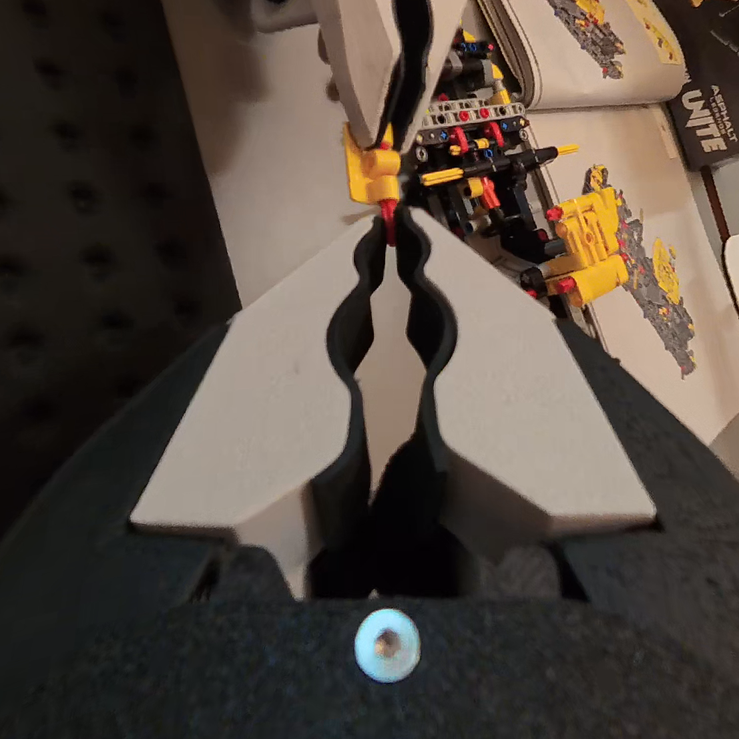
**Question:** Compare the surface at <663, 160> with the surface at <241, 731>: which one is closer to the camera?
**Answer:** surface at <241, 731>

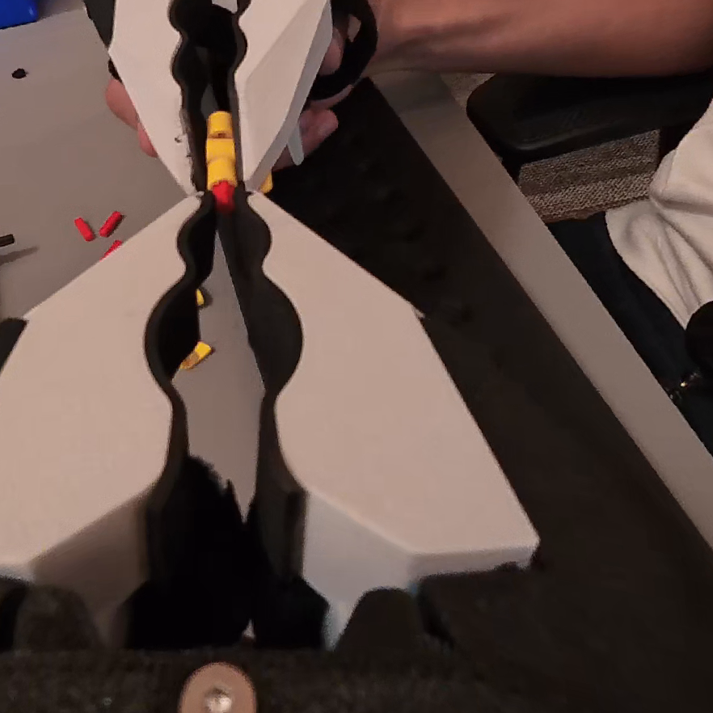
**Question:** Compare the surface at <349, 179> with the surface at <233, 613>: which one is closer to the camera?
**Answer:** surface at <233, 613>

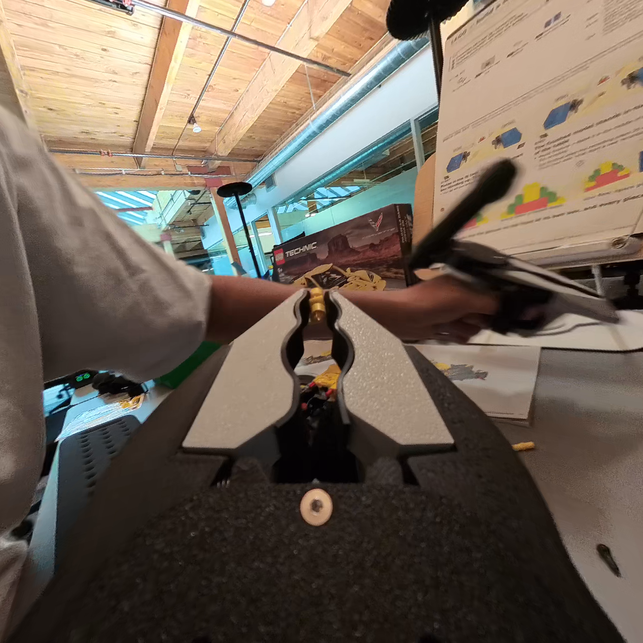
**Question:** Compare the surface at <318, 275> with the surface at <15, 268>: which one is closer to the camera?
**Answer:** surface at <15, 268>

